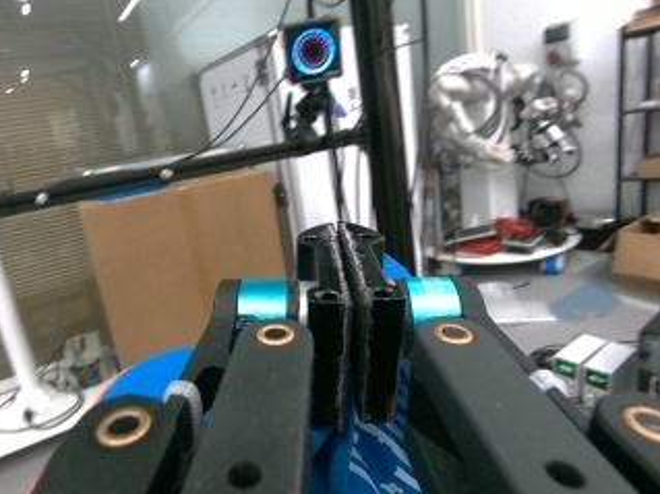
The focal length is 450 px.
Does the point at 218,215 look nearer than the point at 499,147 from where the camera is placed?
Yes

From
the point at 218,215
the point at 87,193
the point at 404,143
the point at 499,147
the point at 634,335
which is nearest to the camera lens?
the point at 87,193

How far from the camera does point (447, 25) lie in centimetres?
326.8

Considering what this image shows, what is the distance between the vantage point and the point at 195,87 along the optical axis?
2288 mm

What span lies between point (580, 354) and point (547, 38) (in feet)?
7.78

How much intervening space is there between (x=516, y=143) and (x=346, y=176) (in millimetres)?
1807

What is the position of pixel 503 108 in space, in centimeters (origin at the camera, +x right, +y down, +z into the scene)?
(103.7, -83.5, 279.9)

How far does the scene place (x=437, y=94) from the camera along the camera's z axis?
2.68 metres

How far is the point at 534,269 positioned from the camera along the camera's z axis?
281.5 cm

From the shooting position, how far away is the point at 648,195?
2921 mm

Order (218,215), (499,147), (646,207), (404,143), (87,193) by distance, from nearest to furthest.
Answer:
1. (87,193)
2. (404,143)
3. (218,215)
4. (499,147)
5. (646,207)

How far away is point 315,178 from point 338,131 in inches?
26.25

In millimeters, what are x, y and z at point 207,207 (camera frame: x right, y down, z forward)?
(-478, -153, 1721)

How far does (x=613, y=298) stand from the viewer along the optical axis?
7.640ft

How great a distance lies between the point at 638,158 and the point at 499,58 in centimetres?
104.1

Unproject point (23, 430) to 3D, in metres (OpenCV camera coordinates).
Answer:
(-1.114, 0.672, 1.534)

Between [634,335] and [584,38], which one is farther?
[584,38]

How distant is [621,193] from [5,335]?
337.3 centimetres

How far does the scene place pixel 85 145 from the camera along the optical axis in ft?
6.68

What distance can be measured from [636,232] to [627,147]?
2.748ft

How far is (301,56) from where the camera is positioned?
1.01m

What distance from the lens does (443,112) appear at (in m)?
2.63

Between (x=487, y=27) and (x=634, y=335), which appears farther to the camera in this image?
(x=487, y=27)
